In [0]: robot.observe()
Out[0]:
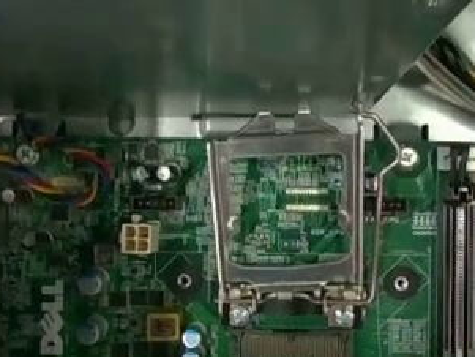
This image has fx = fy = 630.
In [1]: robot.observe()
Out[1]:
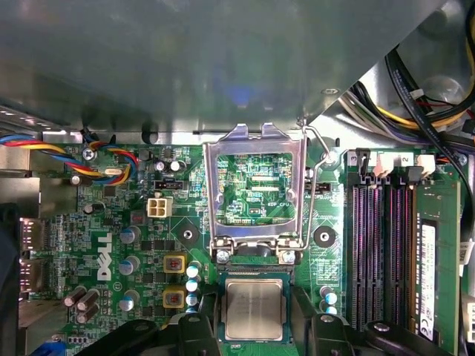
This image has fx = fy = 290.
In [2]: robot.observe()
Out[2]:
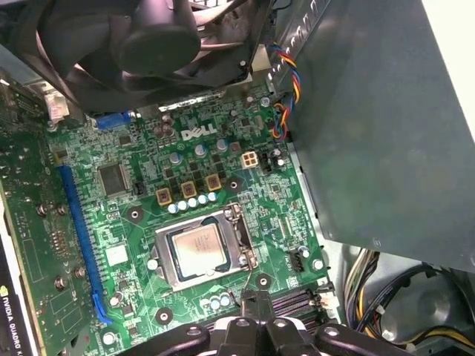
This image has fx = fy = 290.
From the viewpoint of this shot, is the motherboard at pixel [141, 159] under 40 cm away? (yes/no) yes
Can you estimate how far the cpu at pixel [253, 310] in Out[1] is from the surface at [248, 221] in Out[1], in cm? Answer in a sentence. It comes to 5 cm.
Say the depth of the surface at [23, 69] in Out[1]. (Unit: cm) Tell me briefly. Maybe 8 cm.
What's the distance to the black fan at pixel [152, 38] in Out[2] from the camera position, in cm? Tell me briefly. About 11 cm.
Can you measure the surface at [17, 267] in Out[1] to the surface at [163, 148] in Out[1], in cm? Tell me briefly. About 8 cm apart.
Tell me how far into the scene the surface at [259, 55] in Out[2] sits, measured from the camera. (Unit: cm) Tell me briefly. 21 cm from the camera.
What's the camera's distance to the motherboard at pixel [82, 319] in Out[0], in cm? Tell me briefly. Somewhere near 22 cm.
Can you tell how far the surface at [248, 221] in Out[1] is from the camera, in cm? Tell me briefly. Somewhere near 16 cm.
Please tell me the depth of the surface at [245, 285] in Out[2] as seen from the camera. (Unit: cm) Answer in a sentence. It's roughly 22 cm from the lens.
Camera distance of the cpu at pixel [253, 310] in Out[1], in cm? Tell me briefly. 15 cm from the camera.
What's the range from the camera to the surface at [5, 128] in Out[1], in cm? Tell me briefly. 14 cm from the camera.
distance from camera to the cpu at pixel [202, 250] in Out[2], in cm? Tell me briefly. Close to 21 cm.
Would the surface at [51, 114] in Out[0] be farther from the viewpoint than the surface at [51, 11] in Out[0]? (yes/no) yes
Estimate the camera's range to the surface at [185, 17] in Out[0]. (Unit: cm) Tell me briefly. Approximately 10 cm.
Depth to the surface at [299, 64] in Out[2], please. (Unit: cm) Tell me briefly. Roughly 19 cm from the viewpoint.
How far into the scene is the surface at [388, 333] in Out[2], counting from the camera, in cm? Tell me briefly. 23 cm or so.
